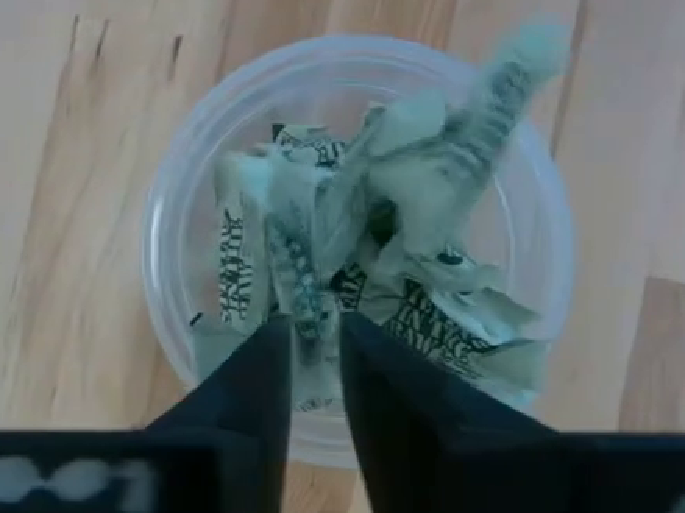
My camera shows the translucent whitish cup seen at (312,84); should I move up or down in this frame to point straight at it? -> Up.
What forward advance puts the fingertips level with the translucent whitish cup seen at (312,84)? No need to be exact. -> 42 mm.
